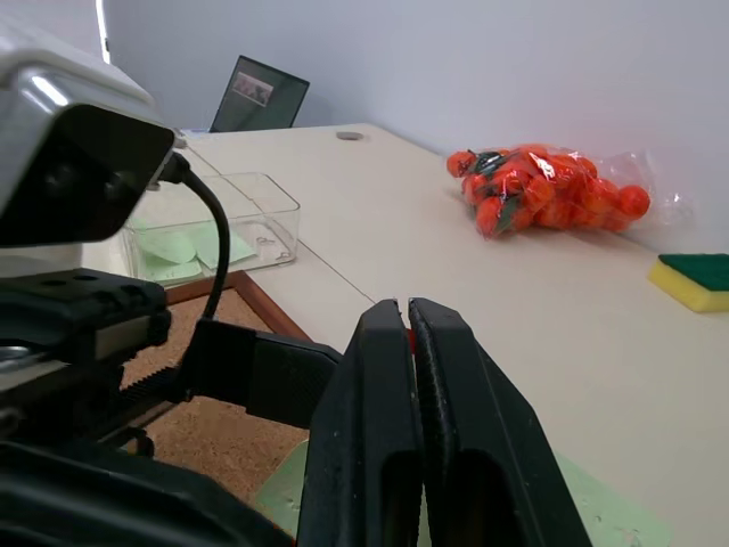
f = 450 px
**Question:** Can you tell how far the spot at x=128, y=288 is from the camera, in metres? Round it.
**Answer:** approx. 0.12 m

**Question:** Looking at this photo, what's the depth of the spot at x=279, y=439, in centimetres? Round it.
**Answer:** approx. 24 cm

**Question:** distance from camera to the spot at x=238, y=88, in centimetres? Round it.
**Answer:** approx. 114 cm

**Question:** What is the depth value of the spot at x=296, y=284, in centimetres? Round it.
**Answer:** approx. 40 cm

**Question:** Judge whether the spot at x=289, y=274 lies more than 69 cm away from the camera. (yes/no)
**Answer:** no

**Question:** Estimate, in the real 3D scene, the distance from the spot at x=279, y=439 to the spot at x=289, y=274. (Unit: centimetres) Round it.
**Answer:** approx. 19 cm

